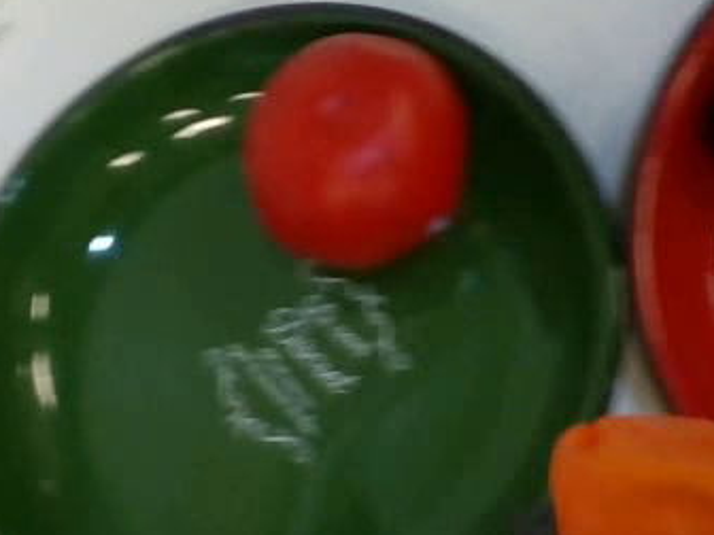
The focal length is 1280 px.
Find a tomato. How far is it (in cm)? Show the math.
Pixel: (353, 149)
Endpoints: (355, 35), (355, 268)
Span in the image = 268 - 35 = 233 px
Actual span ≈ 7.2 cm
Distance from the camera = focal length · actual span / span in the image = 1280 · 7.2 / 233 = 39.6 cm
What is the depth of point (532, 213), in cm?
41.9
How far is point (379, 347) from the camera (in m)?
0.431
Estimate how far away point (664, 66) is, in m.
0.439
